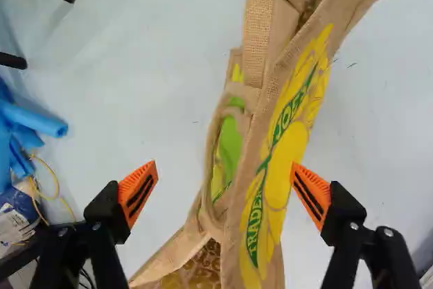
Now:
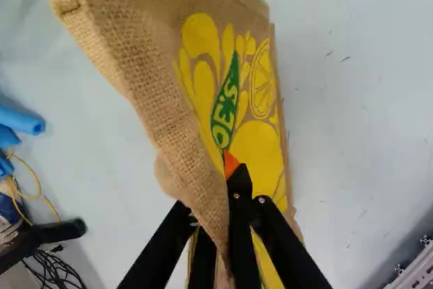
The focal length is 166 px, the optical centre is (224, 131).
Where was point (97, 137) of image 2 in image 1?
[114, 140]
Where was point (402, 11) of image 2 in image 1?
[407, 19]
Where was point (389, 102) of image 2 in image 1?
[398, 107]
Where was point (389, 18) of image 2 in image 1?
[395, 26]
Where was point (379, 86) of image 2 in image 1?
[387, 92]
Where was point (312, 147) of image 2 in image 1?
[321, 151]
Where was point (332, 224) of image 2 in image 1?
hidden
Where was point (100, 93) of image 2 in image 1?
[119, 99]
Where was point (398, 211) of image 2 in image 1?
[412, 219]
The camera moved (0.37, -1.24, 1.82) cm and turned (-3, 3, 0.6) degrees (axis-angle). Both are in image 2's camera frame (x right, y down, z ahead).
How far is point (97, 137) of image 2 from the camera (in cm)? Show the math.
Match in image 1: (114, 140)
Lens distortion: small
Corrected for the turn = (114, 140) rotated by (3, -3, -0.6) degrees = (101, 133)
Shift in x = 101 - 97 = 4 px, too small to triangulate
Estimated depth ≈ 52.5 cm
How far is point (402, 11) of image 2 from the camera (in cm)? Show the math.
Match in image 1: (407, 19)
Lens distortion: too large to triangulate
Estimated depth ≈ 31.2 cm
